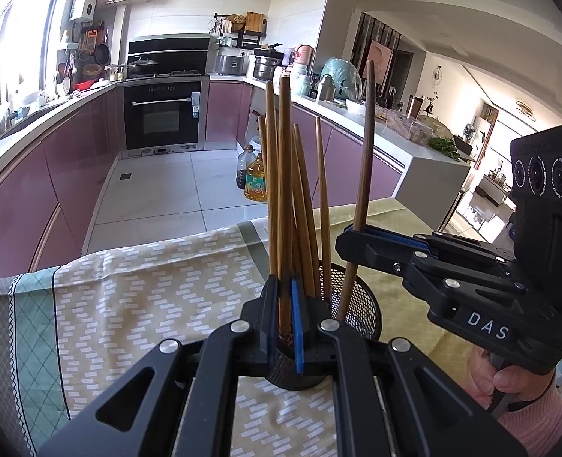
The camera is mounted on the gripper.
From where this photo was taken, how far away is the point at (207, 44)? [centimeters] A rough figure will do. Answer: 177 centimeters.
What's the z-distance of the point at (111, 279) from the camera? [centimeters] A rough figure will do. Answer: 21 centimeters.
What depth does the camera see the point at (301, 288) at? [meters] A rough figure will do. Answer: 0.11 meters.
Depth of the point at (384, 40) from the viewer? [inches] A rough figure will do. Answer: 97 inches.
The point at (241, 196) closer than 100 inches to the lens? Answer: Yes.
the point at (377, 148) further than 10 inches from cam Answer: Yes.
